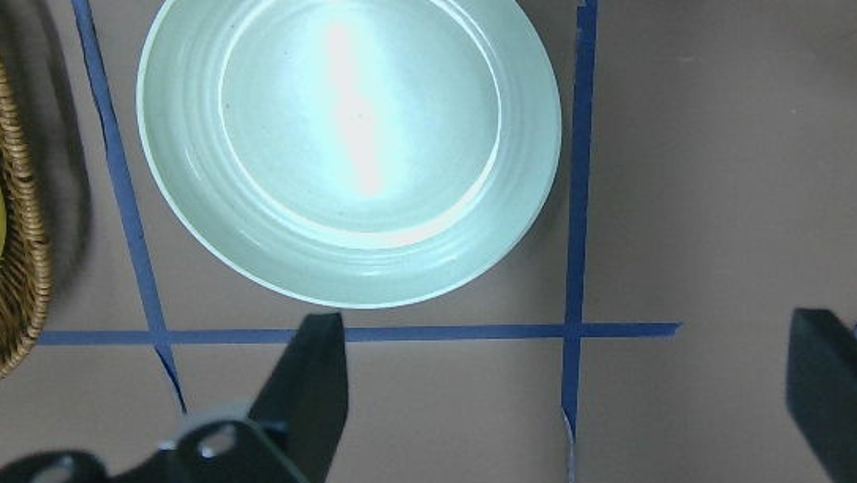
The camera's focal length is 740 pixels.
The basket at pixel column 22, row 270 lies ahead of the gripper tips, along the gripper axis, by 203 mm.
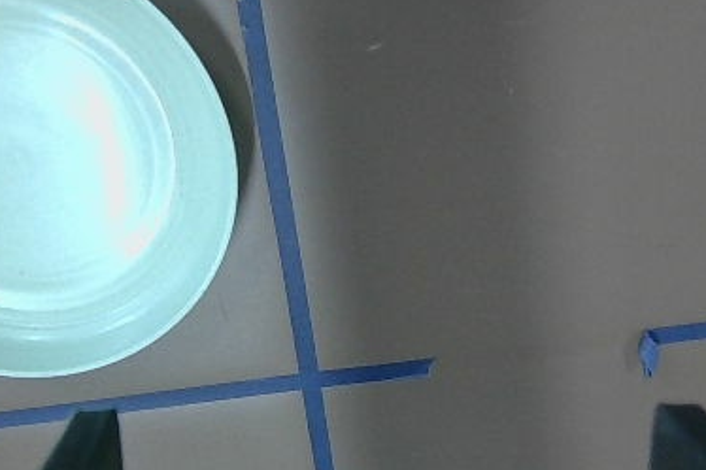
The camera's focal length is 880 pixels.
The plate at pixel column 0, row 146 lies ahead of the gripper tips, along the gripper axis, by 233 mm.
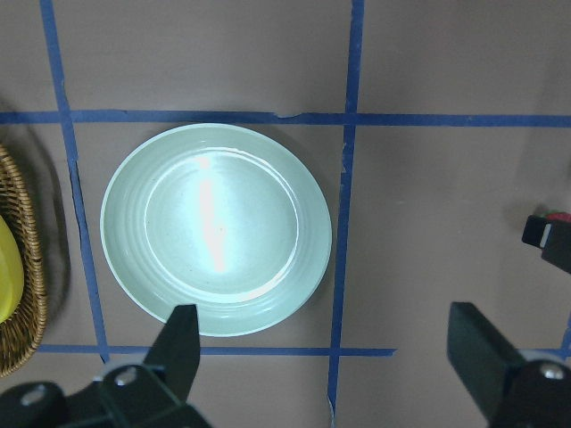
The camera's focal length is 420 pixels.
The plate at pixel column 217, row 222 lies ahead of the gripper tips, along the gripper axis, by 214 mm.
